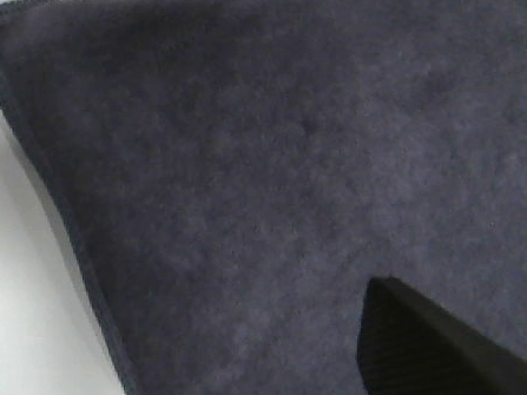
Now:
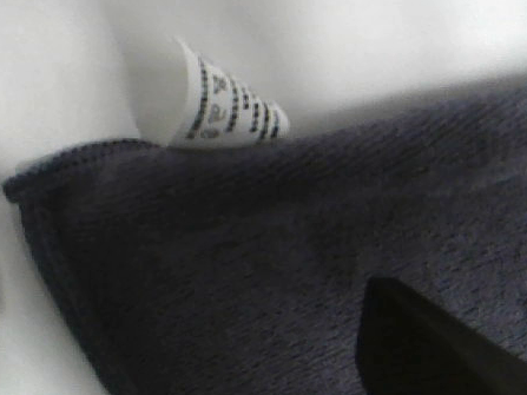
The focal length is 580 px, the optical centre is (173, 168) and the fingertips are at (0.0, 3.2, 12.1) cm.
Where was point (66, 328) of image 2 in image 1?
[6, 127]
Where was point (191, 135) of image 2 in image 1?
out of view
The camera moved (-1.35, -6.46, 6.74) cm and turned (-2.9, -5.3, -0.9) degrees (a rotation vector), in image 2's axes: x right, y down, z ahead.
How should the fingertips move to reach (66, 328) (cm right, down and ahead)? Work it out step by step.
Match in image 1: (6, 127)
Lens distortion: small
Corrected for the turn = (6, 127) rotated by (2.9, 5.3, 0.9) degrees = (63, 96)
Disparity in y = 96 - 328 = -232 px
Pixels from centre = 96 - 168 = -72 px
Depth = (focal length * move down - pixels from centre * move ahead) / disparity = (580 * (-6.46) - (-72) * 6.74) / (-232) = (-3746.8 - (-485.28)) / (-232) = -3261.52 / (-232) = 14.1 cm
Right of the camera = (x - centre x) * depth / focal length = (66 - 173) * 14.1 / 580 = -2.6 cm
Down from the camera = (y - centre y) * depth / focal length = (328 - 168) * 14.1 / 580 = 3.9 cm
From the fingertips = (right, down, depth) - fingertips = (-2.6, 3.9, 14.1) - (0.0, 3.2, 12.1) = (-2.6, 0.7, 2.0) cm
Between the fingers? no
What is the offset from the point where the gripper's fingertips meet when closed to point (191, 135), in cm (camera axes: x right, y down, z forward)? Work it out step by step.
Match in image 1: out of view, so can't triangulate
Depth by eye ≈ 13.2 cm
Right of the camera = (x - centre x) * depth / focal length = (191 - 173) * 13.2 / 580 = 0.4 cm
Down from the camera = (y - centre y) * depth / focal length = (135 - 168) * 13.2 / 580 = -0.8 cm
From the fingertips = (right, down, depth) - fingertips = (0.4, -0.8, 13.2) - (0.0, 3.2, 12.1) = (0.4, -4.0, 1.1) cm
Between the fingers? no
